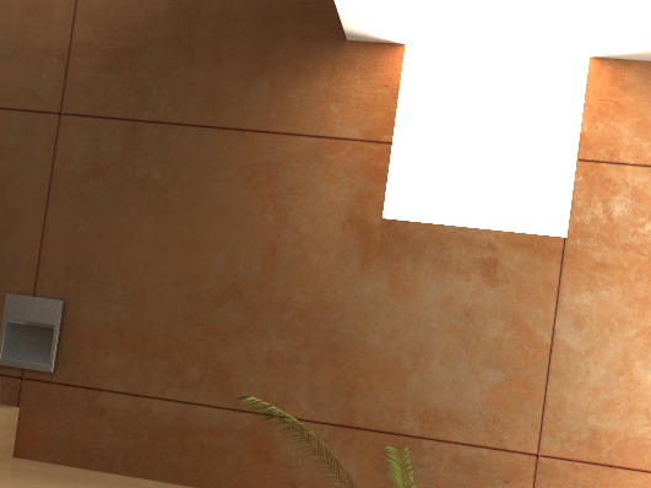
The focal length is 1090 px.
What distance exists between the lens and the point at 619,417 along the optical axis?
355 cm

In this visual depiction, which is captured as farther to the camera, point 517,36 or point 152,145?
point 152,145

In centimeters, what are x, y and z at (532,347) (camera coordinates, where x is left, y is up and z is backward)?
(-67, -34, -361)

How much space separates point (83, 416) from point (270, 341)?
0.72m

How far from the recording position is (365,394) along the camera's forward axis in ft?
12.0

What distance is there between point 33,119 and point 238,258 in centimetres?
93

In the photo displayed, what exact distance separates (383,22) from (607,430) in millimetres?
1496

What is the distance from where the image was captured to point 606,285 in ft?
11.9

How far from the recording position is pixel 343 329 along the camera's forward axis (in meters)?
3.70

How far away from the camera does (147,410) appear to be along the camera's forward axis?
3.74 m

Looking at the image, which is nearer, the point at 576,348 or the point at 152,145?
the point at 576,348

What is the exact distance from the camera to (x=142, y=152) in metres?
3.87

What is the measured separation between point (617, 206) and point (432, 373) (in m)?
0.80

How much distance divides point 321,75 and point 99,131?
82 centimetres

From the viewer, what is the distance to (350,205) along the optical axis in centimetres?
375

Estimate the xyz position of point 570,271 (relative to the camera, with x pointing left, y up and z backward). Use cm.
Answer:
(-79, -9, -363)

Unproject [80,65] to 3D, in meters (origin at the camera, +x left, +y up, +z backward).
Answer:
(0.89, 0.65, -3.94)

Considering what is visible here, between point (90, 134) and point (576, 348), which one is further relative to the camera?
point (90, 134)

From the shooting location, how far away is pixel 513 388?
3.60 metres

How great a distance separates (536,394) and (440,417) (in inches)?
12.4

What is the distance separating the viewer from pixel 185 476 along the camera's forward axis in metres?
3.70
